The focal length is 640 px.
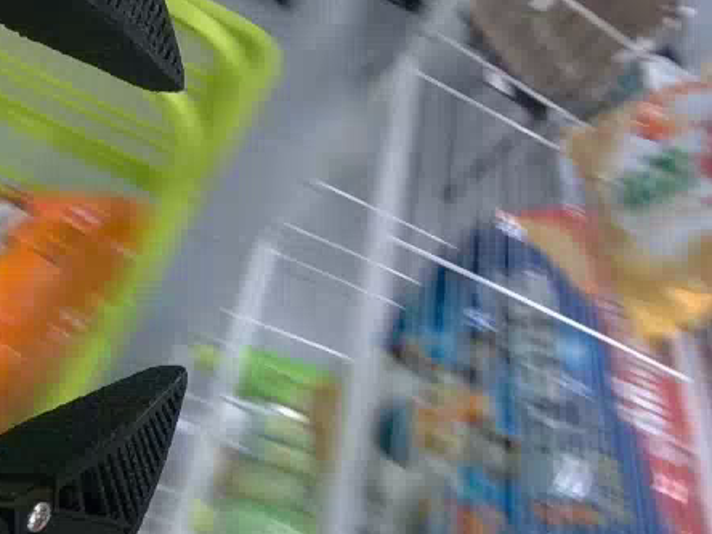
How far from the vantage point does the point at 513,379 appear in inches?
17.13

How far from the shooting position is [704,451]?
387 millimetres

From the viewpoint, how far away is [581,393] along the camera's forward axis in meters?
0.410

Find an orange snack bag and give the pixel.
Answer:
(26, 310)

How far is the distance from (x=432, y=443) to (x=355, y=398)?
0.643 ft

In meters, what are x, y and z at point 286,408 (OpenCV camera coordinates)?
(-0.085, 0.175, 0.814)

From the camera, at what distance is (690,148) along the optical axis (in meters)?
0.397

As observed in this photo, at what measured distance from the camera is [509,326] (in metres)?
0.452

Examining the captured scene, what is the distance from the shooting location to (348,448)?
10.55 inches

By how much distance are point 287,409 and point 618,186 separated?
1.713ft

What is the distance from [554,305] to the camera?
0.435 metres

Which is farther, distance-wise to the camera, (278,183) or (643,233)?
(278,183)

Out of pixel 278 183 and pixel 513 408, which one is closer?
pixel 513 408

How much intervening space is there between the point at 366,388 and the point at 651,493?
0.217 metres

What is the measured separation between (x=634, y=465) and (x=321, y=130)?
153.7 centimetres

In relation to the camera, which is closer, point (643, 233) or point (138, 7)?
point (138, 7)

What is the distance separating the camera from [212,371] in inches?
34.47

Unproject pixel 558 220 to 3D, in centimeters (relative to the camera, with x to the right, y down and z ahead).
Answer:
(15.7, -3.6, 47.7)
